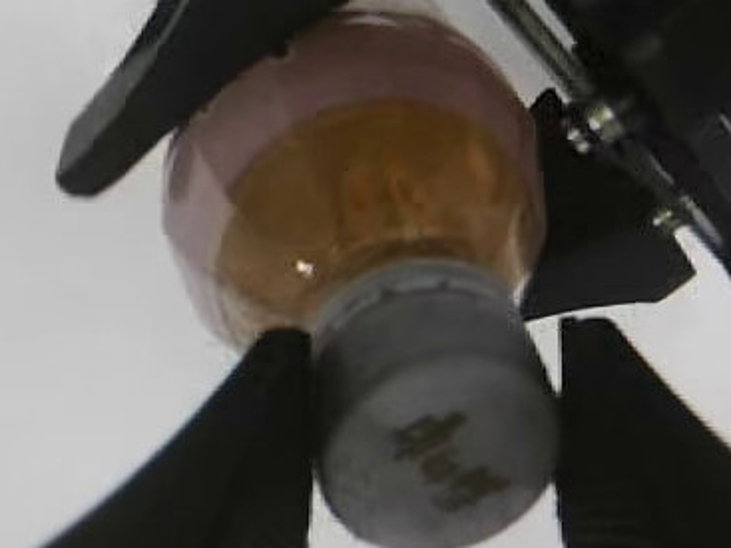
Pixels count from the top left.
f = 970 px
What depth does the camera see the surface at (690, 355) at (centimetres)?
About 39.4 cm

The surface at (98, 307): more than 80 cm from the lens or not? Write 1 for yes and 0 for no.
0

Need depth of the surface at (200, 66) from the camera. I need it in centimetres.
About 14.2 cm

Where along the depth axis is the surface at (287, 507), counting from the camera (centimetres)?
About 10.7 cm

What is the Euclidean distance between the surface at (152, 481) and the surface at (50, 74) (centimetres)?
About 23.9 cm

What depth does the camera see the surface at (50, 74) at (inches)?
About 11.8 in

